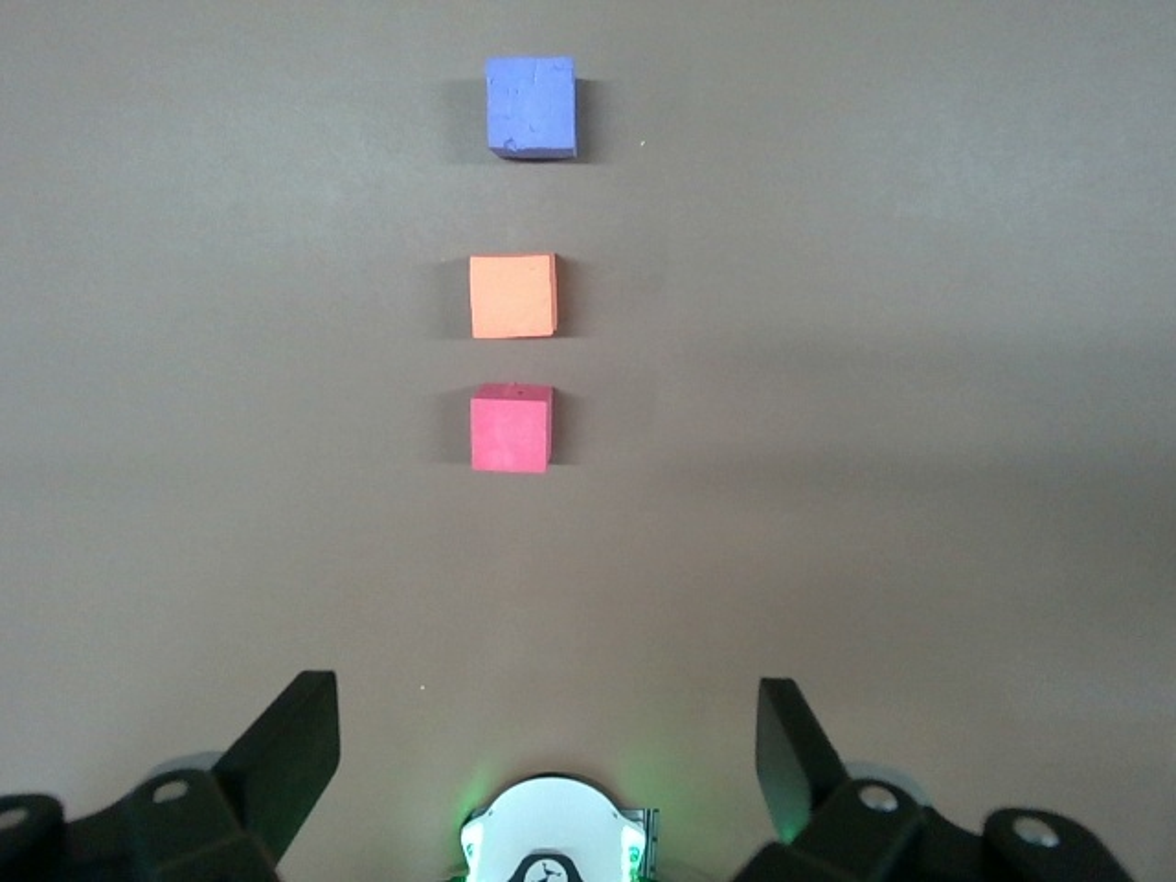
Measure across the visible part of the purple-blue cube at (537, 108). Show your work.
Real span ≈ 6.2 cm
Edges: (487, 108), (576, 108)
Span in pixels = 576 - 487 = 89 px
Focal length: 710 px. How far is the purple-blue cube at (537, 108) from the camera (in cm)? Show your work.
Depth = focal length · real span / span in pixels = 710 · 6.2 / 89 = 49.5 cm
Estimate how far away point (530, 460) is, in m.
0.565
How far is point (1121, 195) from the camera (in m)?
0.563
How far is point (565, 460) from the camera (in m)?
0.626
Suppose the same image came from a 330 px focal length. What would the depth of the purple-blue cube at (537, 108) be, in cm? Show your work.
Depth = focal length · real span / span in pixels = 330 · 6.2 / 89 = 23.0 cm
